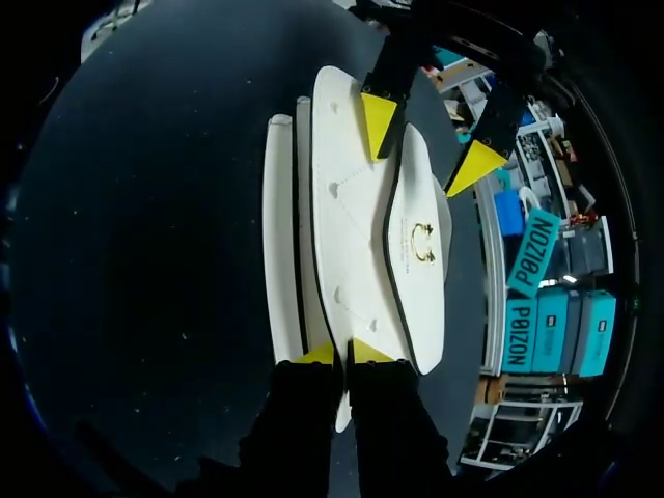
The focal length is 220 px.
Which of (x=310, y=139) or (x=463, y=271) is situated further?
(x=463, y=271)

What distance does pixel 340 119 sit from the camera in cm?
10.3

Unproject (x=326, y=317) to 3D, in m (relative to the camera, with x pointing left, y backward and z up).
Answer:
(0.008, -0.094, -0.026)

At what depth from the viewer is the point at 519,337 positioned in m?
0.682

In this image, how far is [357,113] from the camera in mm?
112

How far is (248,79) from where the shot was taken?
12.3 cm

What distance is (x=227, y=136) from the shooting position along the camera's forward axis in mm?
115

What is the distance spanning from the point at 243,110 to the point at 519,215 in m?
0.980

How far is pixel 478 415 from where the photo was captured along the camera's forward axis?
2.088 metres

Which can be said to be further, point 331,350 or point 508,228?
point 508,228

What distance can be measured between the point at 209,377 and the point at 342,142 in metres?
0.149

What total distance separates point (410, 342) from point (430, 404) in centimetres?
19.5

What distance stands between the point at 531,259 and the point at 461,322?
647 mm

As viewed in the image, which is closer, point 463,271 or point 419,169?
point 419,169

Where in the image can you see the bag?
(353, 208)

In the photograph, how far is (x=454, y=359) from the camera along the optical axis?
29.7cm

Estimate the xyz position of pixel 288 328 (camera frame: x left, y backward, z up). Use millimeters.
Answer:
(33, -125, -43)

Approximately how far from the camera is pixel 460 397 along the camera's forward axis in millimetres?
321
